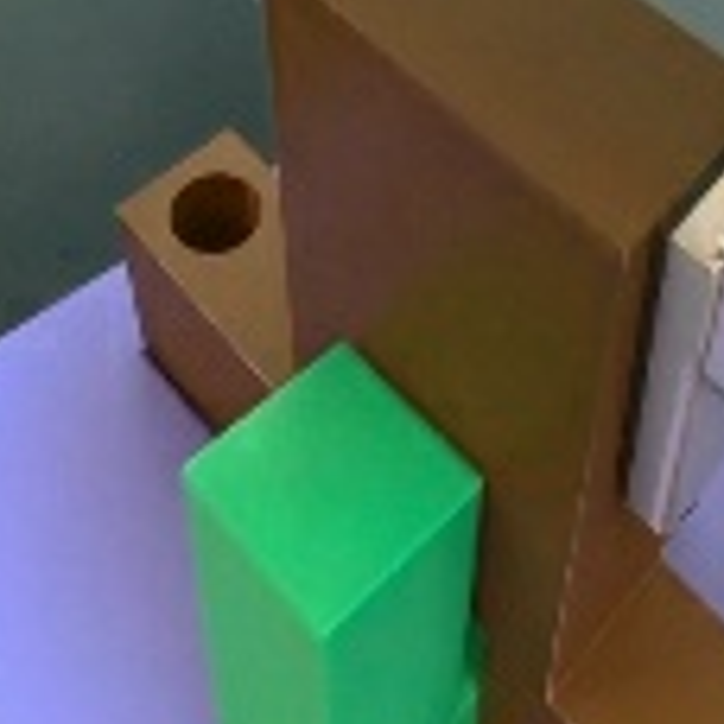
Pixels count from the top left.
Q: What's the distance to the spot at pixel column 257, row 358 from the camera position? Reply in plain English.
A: Roughly 18.9 cm from the viewpoint.
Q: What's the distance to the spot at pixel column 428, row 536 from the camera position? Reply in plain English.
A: Roughly 13.1 cm from the viewpoint.
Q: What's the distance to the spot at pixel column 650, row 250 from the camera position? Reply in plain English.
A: Roughly 10.3 cm from the viewpoint.
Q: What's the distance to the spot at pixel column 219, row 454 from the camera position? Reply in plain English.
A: Roughly 13.9 cm from the viewpoint.
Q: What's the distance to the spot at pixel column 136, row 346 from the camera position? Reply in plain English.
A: Roughly 23.2 cm from the viewpoint.
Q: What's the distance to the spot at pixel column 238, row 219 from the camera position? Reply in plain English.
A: Roughly 22.4 cm from the viewpoint.
